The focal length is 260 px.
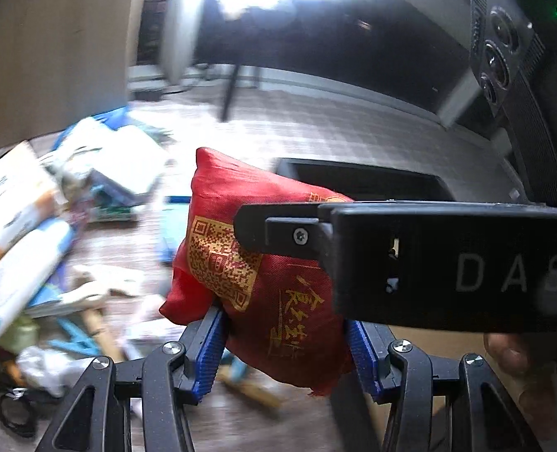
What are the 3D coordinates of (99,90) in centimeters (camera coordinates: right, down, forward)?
(-24.1, -18.2, 24.2)

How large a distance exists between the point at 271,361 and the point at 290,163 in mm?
212

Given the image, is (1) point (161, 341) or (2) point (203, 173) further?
(1) point (161, 341)

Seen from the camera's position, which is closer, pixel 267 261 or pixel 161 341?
pixel 267 261

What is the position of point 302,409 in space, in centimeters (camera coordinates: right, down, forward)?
(1.9, 15.9, 17.8)

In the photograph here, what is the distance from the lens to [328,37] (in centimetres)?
43.7

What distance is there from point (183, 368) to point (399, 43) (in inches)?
29.29

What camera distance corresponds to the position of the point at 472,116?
0.818 meters

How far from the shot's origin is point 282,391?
0.604 feet

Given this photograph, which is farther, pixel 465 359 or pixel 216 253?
pixel 216 253

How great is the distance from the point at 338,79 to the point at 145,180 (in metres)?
0.536

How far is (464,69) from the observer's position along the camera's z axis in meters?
0.579

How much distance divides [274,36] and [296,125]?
0.218 metres

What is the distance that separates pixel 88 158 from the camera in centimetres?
21.0

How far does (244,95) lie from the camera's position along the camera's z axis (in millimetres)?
408

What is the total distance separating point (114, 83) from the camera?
24.7 centimetres

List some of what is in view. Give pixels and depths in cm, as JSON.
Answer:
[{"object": "red cloth pouch", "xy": [250, 265], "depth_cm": 9.7}]

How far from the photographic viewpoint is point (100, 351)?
14.6 cm
